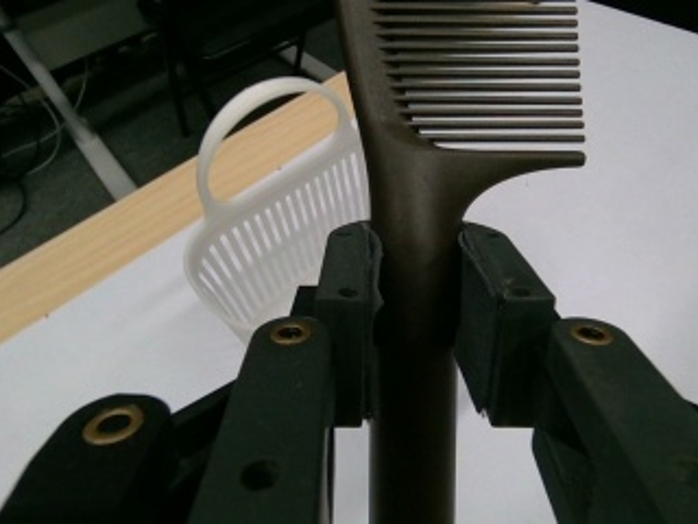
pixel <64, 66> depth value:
144.3 centimetres
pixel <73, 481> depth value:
5.3 centimetres
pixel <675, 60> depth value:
42.1 centimetres
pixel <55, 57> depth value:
137.1 centimetres
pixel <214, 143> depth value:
21.3 centimetres
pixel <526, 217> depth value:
33.1 centimetres
